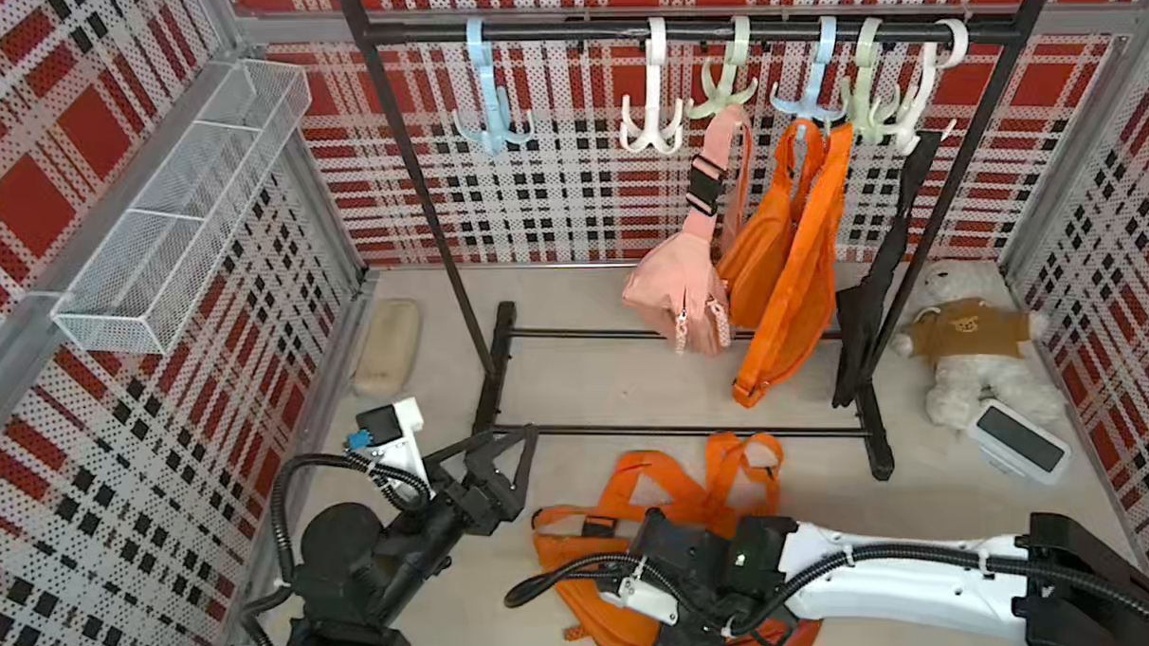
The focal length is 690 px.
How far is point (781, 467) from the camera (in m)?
0.974
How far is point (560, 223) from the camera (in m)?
1.233
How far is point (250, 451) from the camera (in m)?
0.962
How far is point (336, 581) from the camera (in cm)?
49.6
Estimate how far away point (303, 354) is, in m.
1.120
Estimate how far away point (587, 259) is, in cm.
128.9
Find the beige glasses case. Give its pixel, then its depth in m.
(391, 341), 1.089 m
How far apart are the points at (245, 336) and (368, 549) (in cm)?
59.7
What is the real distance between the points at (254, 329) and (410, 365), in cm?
21.8
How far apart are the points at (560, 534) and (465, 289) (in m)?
0.349
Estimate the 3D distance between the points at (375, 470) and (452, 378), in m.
0.500
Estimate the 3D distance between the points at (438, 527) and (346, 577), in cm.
11.3
